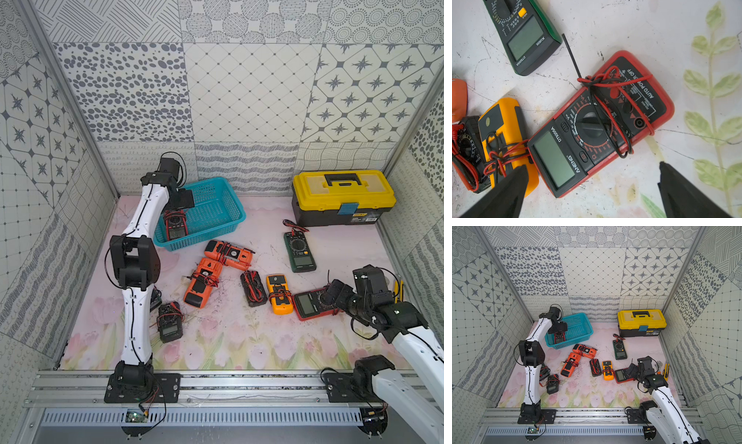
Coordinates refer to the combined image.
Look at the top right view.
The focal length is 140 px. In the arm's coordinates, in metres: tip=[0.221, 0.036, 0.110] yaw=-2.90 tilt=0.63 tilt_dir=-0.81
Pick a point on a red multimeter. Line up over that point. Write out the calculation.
Red multimeter: pixel (598, 121)
Spot straight below the gripper: (610, 147)
Error right in the picture ≈ -0.012 m
Error up in the picture ≈ 0.026 m
Picture right, in the arm's axes = (cos(yaw), sin(yaw)) = (cos(-2.90), sin(-2.90)) = (-0.971, -0.239)
Picture up, in the arm's axes = (-sin(yaw), cos(yaw)) = (0.239, -0.971)
Move = error right × picture right + error up × picture up = -0.012 × (-0.971, -0.239) + 0.026 × (0.239, -0.971) = (0.018, -0.022) m
Target = tip + move = (0.221, 0.036) + (0.018, -0.022) = (0.239, 0.014) m
Length of the move = √(0.018² + (-0.022)²) = 0.028 m
Already lined up (within 0.02 m)? 0.028 ≥ 0.02, so no
